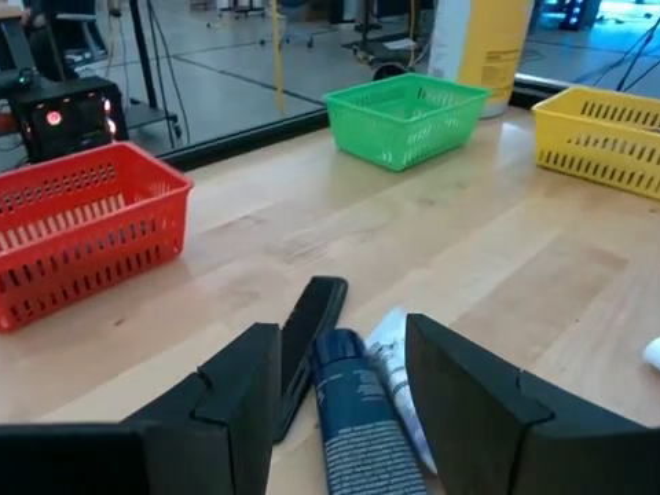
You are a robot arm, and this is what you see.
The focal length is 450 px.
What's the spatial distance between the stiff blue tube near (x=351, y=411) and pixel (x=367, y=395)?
0.011 m.
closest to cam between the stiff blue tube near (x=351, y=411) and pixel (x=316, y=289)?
The stiff blue tube near (x=351, y=411).
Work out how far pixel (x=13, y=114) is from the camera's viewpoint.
2.052 m.
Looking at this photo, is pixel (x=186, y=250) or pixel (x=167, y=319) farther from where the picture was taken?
Pixel (x=186, y=250).
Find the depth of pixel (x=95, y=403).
0.215 m.
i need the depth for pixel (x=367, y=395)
0.196 m.
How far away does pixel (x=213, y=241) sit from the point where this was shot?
0.341 m.
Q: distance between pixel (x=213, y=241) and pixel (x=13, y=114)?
2.335 m.
